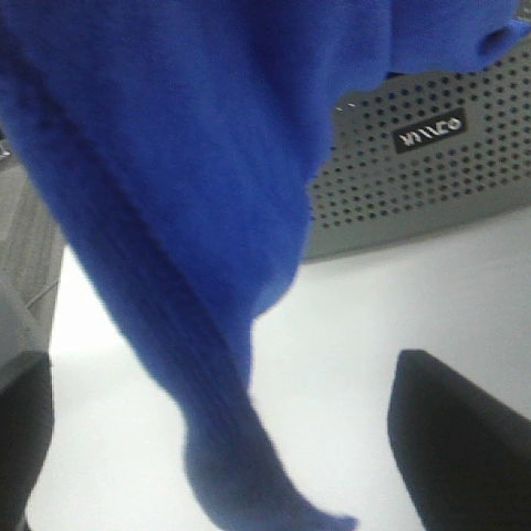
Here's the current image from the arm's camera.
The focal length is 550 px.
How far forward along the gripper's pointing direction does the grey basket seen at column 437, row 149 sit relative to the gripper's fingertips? around 287 millimetres
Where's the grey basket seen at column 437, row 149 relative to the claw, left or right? right
